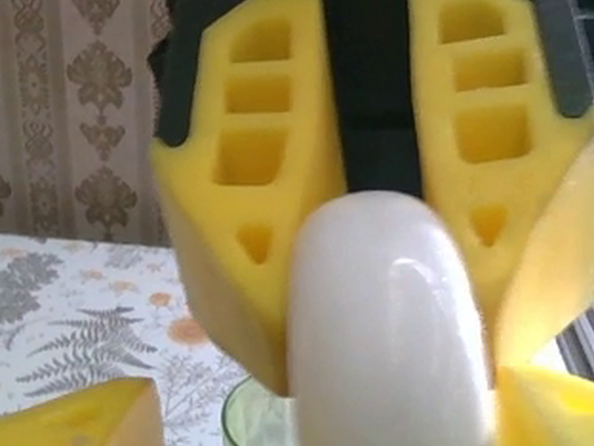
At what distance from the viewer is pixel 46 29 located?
72.8cm

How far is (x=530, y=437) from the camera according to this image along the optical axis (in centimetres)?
7.9

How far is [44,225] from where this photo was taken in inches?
32.64

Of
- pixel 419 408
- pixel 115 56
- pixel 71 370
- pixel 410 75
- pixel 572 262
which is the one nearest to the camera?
pixel 419 408

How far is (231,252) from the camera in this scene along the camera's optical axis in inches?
3.88

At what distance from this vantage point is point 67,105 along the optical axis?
0.762 meters

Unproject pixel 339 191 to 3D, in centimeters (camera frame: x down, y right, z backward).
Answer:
(-0.5, 0.7, -12.1)

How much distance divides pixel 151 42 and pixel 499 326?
2.244 ft

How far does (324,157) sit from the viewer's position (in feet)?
0.371

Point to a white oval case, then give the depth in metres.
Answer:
(391, 384), 0.073 metres

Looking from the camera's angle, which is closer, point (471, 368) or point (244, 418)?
point (471, 368)

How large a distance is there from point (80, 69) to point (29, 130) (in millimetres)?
93

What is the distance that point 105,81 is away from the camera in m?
0.746

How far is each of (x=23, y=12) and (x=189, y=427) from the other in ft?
1.459

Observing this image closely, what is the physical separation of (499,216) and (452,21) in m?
0.039

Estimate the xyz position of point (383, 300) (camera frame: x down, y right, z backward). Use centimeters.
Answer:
(0.8, 0.9, -7.6)

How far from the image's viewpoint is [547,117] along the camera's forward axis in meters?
0.102

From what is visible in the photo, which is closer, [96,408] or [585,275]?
[96,408]
